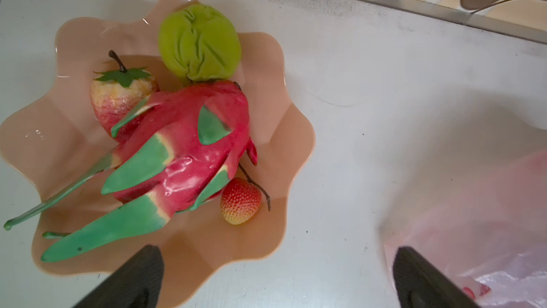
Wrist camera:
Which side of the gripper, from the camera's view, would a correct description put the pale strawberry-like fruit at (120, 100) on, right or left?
left

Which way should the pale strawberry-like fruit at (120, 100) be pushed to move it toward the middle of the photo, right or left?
right

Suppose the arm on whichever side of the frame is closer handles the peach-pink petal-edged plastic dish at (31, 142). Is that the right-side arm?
no

